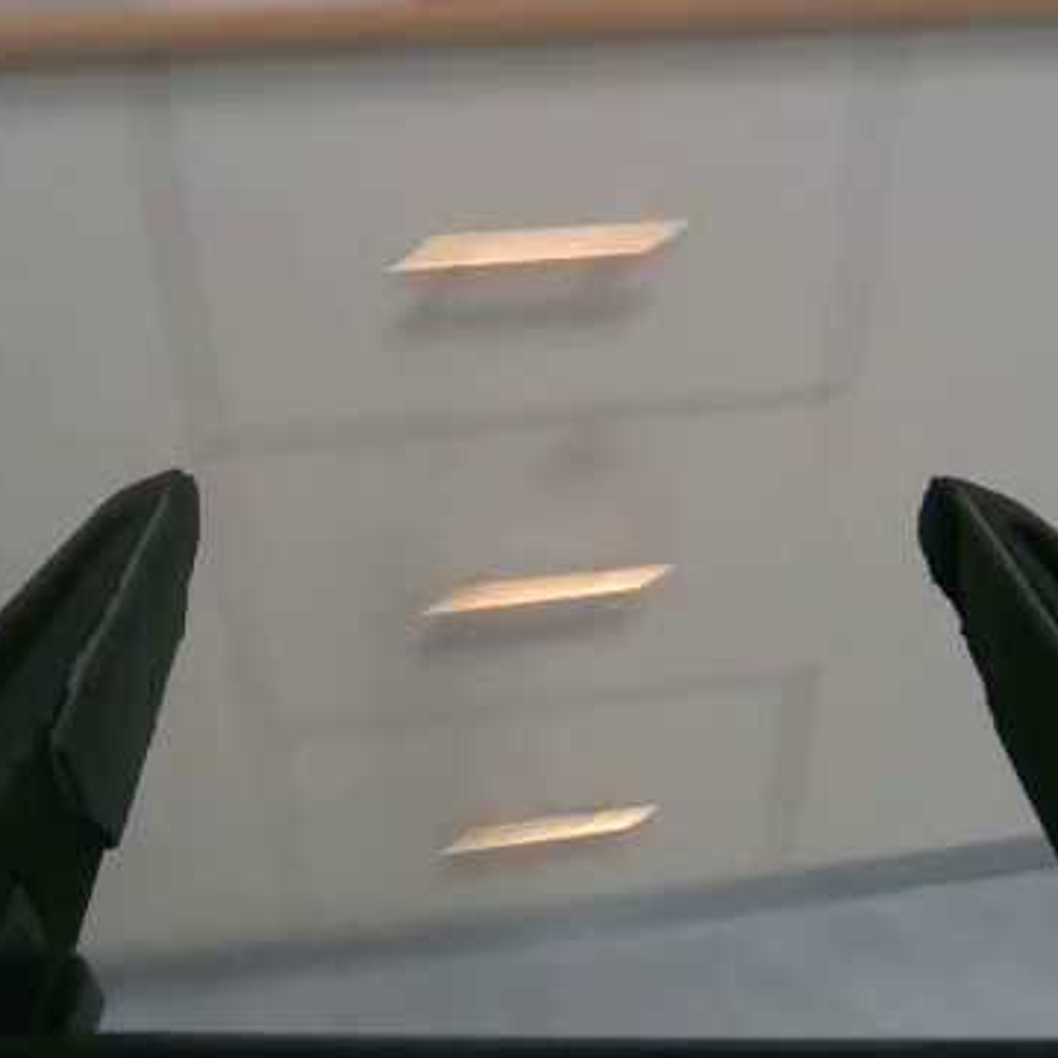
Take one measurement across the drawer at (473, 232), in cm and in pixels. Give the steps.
Actual size: about 36.7 cm
Endpoints: (199, 255), (835, 202)
Apparent size = sqrt((835 - 199)^2 + (255 - 202)^2) = 638 px
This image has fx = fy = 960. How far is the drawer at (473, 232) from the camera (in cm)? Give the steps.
Depth = focal length * actual size / apparent size = 960 * 36.7 / 638 = 55.2 cm
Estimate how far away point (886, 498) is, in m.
0.662
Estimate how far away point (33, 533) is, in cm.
59.3
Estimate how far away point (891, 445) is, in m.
0.643
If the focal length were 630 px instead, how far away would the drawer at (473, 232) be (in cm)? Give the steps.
Depth = focal length * actual size / apparent size = 630 * 36.7 / 638 = 36.2 cm
